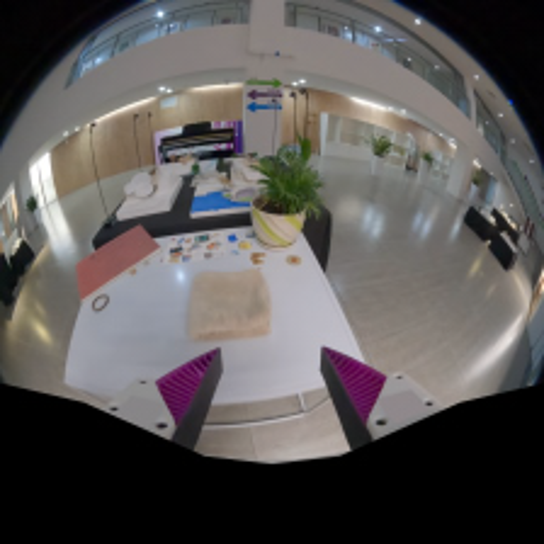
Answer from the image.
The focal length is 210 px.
Q: Check this for me: is the towel seen at x=222, y=304 narrower than 8.8 centimetres? (yes/no)
A: No.
Q: To get to the potted plant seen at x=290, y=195, what vertical direction in the photo does the towel seen at x=222, y=304 need to move in?
A: Up.
